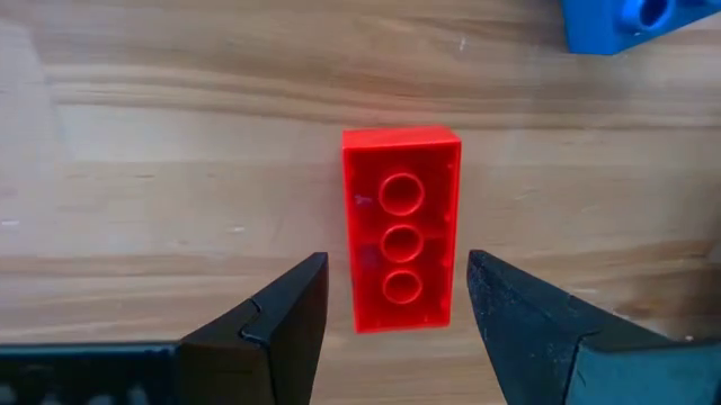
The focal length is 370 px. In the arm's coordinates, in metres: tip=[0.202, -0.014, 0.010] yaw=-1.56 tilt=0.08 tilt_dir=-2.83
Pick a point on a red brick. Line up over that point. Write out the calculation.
Red brick: at (401, 225)
Spot straight below the gripper: (402, 263)
Gap right in the picture: about -0.001 m
Gap up in the picture: about 0.012 m
Picture right, in the arm's axes = (cos(yaw), sin(yaw)) = (cos(-1.56), sin(-1.56)) = (0.011, -1.000)
Picture up, in the arm's axes = (-sin(yaw), cos(yaw)) = (1.000, 0.011)
Move = gap right * picture right + gap up * picture up = -0.001 * (0.011, -1.000) + 0.012 * (1.000, 0.011) = (0.012, 0.001) m
New position = tip + move = (0.202, -0.014) + (0.012, 0.001) = (0.214, -0.013) m
Length of the move = sqrt(0.012^2 + 0.001^2) = 0.012 m
Lined up before the move (within 0.02 m)? 0.012 < 0.02, so yes
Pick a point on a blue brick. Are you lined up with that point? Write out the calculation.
Blue brick: at (637, 23)
Spot straight below the gripper: (402, 263)
Gap right in the picture: about 0.056 m
Gap up in the picture: about 0.065 m
Picture right, in the arm's axes = (cos(yaw), sin(yaw)) = (cos(-1.56), sin(-1.56)) = (0.011, -1.000)
Picture up, in the arm's axes = (-sin(yaw), cos(yaw)) = (1.000, 0.011)
Move = gap right * picture right + gap up * picture up = 0.056 * (0.011, -1.000) + 0.065 * (1.000, 0.011) = (0.066, -0.055) m
New position = tip + move = (0.202, -0.014) + (0.066, -0.055) = (0.268, -0.069) m
Length of the move = sqrt(0.066^2 + (-0.055)^2) = 0.086 m
Lined up (within 0.02 m)? 0.086 >= 0.02, so no
